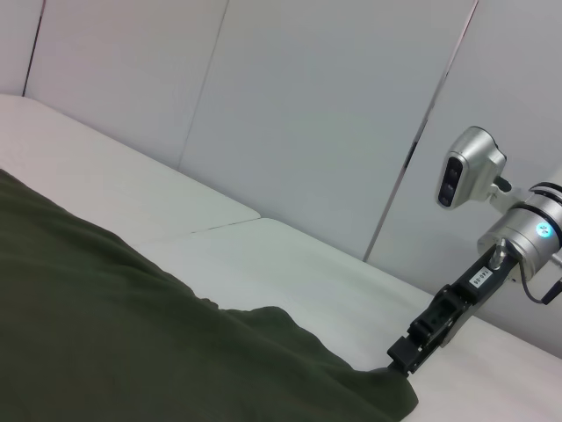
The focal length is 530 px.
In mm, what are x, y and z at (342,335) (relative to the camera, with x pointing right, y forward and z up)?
(68, 544, -123)

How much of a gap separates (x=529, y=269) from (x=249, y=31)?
544 millimetres

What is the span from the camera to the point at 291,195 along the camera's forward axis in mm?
845

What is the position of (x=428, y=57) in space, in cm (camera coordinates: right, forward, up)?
(20.9, 73.4, 21.3)

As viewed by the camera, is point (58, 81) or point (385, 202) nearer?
point (385, 202)

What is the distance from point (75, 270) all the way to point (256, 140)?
446 mm

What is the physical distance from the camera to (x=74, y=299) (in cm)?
42.9

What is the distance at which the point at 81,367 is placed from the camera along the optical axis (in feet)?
1.168

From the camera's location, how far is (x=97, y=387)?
34.2cm

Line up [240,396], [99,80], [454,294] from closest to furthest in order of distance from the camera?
[240,396]
[454,294]
[99,80]

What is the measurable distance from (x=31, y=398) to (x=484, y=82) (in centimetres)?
63.9

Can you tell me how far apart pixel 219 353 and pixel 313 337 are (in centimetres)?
11.1

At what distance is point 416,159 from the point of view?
756 millimetres

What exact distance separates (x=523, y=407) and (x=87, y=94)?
0.844 meters

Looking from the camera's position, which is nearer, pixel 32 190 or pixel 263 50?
pixel 32 190

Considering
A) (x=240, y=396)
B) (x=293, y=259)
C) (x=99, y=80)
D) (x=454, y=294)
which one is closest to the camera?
(x=240, y=396)

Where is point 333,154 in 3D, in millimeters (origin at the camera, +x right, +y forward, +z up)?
(88, 807, 90)

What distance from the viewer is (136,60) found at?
36.63 inches

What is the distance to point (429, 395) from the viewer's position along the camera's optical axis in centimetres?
49.1

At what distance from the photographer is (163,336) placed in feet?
1.382

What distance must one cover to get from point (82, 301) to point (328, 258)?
40.7 centimetres

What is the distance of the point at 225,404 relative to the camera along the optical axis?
0.370 m

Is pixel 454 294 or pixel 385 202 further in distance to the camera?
pixel 385 202
